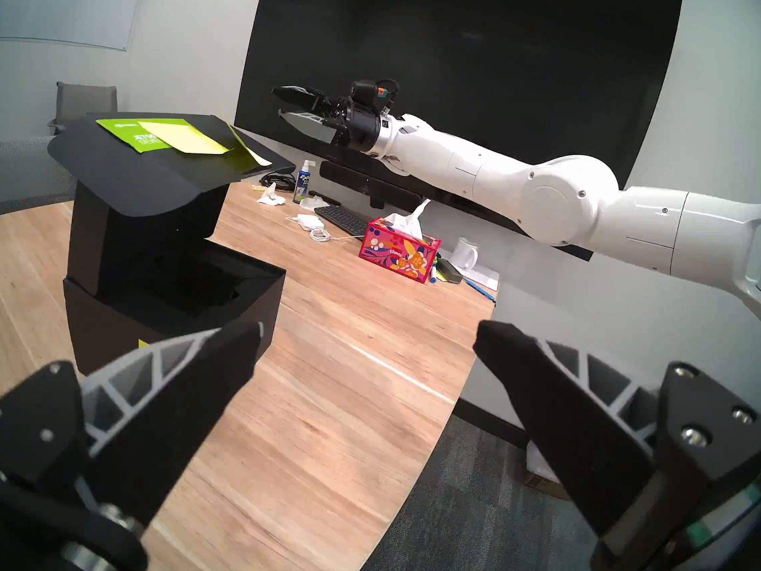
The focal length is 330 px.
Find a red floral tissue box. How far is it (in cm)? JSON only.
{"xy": [387, 247], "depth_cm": 101.3}
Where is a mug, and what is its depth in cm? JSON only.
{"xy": [465, 254], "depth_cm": 120.1}
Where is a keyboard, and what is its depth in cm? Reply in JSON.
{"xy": [342, 217], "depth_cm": 136.4}
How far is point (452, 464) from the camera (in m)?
1.261
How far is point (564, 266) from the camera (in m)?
1.196
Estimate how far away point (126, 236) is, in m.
0.415
